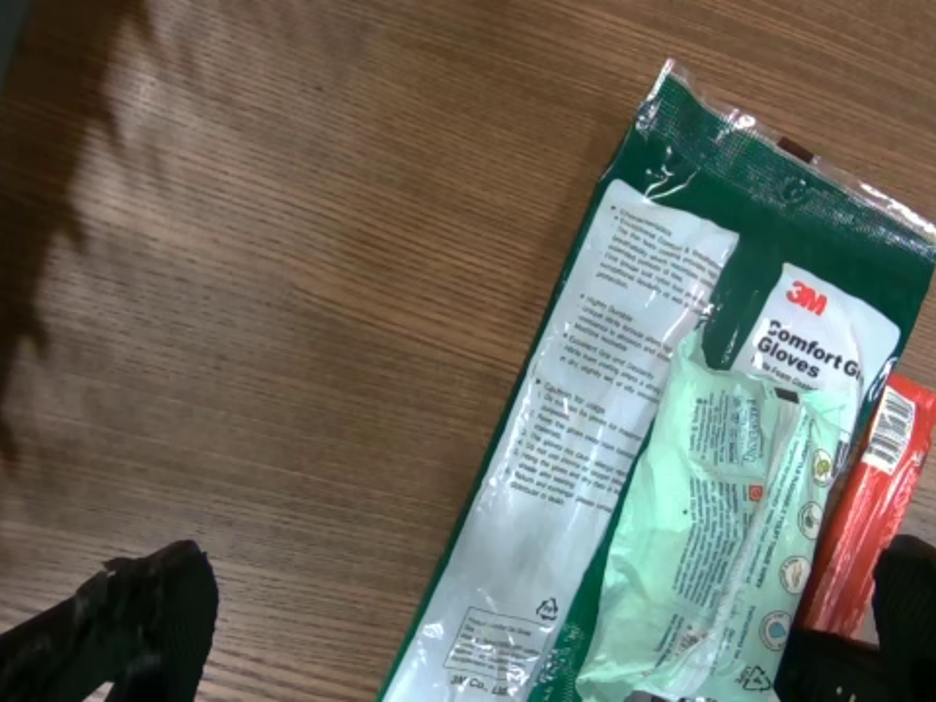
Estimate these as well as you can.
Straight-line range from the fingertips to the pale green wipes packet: 120 mm.
